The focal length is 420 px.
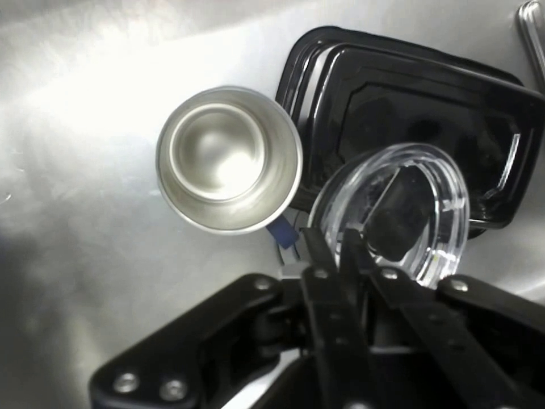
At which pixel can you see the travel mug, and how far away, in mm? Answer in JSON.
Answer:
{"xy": [227, 162], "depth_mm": 341}

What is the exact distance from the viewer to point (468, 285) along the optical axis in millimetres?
122

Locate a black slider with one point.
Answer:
(401, 216)

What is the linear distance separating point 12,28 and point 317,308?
1.039 feet

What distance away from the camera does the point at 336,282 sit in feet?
0.41

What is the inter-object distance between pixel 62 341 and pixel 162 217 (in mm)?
134

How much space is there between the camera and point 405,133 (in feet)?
1.01

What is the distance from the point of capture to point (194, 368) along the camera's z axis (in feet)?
0.29

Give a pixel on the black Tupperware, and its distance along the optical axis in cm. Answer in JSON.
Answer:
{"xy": [423, 107], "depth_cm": 30.7}

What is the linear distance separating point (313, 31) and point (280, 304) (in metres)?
0.27

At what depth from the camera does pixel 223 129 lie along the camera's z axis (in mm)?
336

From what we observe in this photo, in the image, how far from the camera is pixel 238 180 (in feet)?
1.13

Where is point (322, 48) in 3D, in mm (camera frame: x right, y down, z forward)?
(36, -113, 304)

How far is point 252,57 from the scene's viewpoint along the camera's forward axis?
0.33 m

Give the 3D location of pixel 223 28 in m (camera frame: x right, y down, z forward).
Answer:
(-0.038, -0.136, 0.321)

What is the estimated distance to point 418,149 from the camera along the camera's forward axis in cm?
19.5

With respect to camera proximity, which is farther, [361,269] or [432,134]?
[432,134]

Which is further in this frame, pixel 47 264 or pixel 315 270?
pixel 47 264

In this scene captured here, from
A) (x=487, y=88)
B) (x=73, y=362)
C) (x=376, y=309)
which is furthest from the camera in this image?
(x=73, y=362)

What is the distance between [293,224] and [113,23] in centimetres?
21.4
